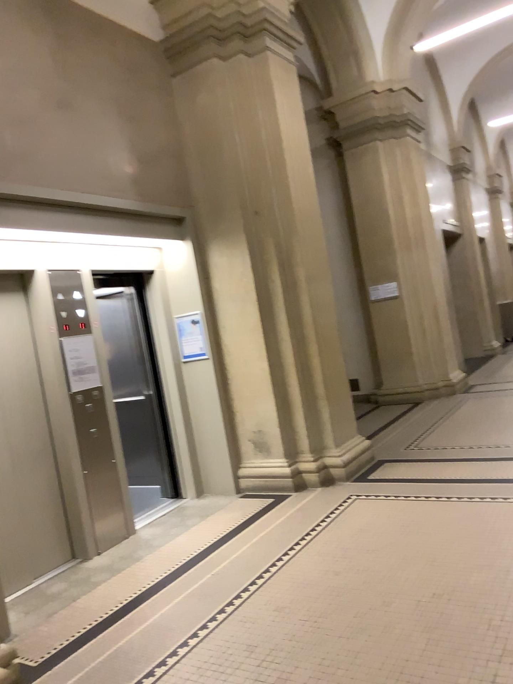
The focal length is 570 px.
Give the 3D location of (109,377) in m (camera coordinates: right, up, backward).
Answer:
(-1.22, -0.35, -4.73)

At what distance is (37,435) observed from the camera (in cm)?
419

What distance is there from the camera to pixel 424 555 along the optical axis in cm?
327

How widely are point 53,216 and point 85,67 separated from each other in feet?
4.21

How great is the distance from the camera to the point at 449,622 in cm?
257

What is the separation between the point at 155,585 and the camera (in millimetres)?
3496

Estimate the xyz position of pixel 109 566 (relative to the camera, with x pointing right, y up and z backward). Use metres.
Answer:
(-1.02, -1.63, -3.98)

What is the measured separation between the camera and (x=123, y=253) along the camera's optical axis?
4.88 meters

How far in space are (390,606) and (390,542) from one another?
2.53ft

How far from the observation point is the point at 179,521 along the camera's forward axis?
4.66 m

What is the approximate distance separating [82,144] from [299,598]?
342 cm

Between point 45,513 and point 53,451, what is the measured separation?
44cm

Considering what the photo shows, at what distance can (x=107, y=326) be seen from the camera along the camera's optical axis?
4.75 meters

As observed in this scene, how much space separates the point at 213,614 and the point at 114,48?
4.31 meters

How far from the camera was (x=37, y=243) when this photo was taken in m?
4.13

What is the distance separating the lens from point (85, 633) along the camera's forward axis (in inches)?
119

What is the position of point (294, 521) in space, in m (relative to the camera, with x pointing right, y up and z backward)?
(0.29, -1.39, -4.22)

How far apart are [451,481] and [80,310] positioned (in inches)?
127
